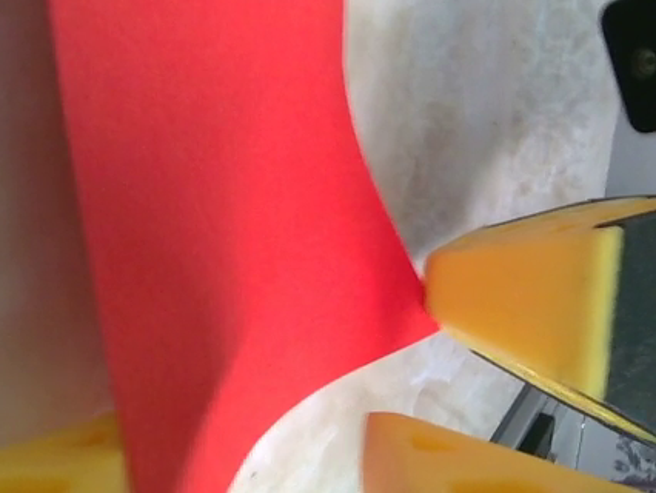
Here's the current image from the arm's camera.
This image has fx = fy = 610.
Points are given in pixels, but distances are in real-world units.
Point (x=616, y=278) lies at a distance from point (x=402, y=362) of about 4.2 inches.
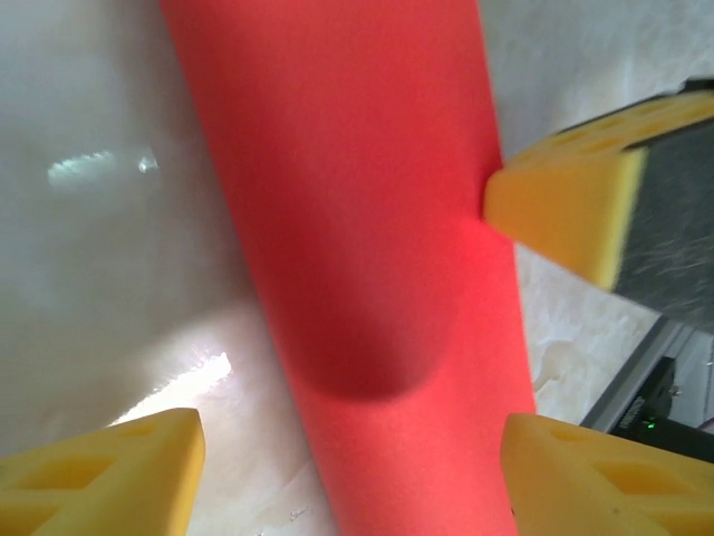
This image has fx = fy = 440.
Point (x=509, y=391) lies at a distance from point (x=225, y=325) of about 3.4 inches.
